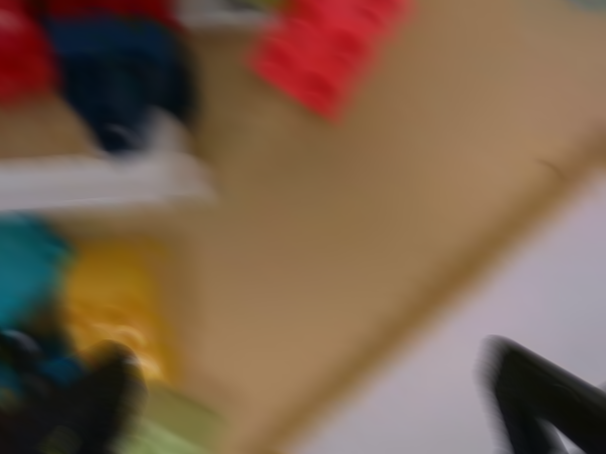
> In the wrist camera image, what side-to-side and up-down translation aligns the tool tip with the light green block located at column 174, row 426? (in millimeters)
60 mm left, 73 mm down
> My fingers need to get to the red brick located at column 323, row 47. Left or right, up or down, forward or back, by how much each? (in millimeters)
4 mm right, 73 mm up, 65 mm forward
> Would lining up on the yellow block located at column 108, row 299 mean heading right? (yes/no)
No
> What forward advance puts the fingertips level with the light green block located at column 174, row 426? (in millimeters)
~35 mm
